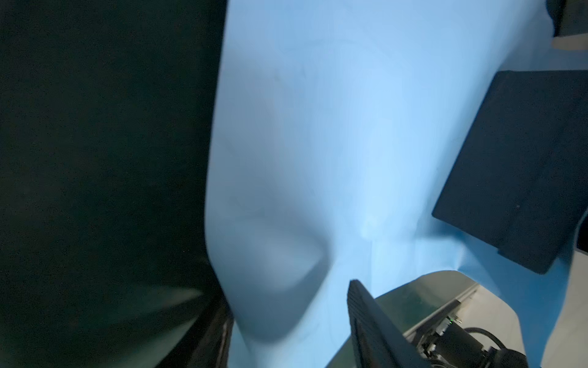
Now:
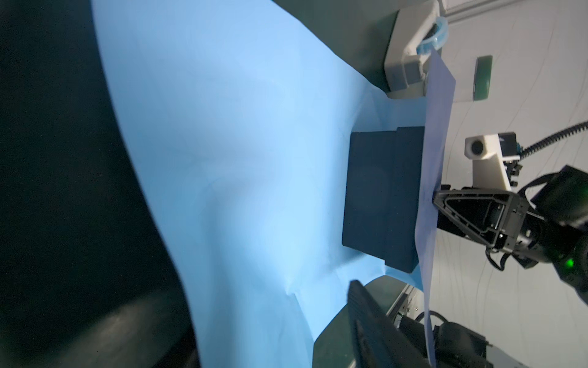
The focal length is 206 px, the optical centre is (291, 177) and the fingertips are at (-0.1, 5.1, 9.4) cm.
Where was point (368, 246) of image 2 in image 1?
[477, 225]
